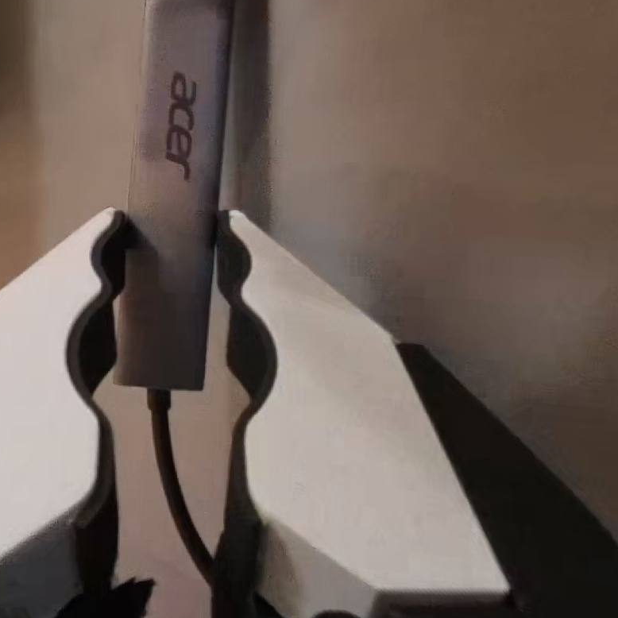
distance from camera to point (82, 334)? approximately 9.3 cm
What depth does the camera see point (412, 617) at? approximately 6.6 cm
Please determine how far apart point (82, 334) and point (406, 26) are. approximately 8.9 cm
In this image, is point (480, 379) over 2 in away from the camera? yes
